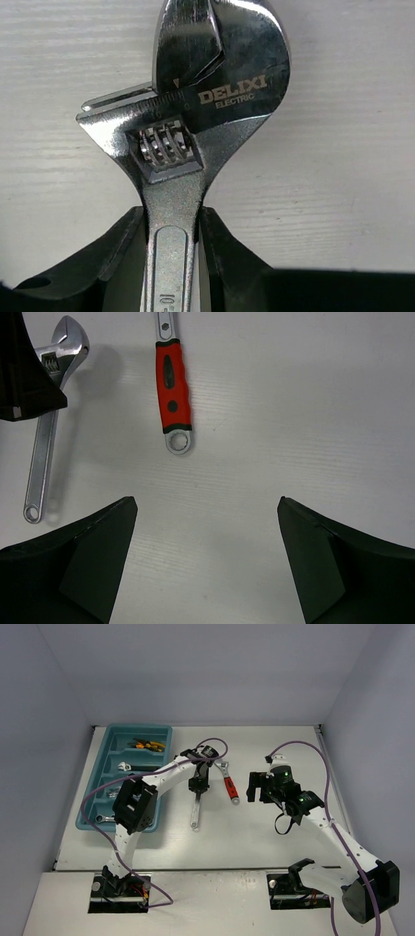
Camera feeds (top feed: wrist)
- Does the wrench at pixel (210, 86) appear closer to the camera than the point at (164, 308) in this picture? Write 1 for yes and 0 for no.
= 1
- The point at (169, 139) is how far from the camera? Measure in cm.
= 11.3
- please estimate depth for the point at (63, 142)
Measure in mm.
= 154
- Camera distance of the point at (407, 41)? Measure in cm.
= 14.0
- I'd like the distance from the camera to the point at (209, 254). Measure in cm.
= 9.3
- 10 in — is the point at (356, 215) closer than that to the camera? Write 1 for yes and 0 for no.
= 1
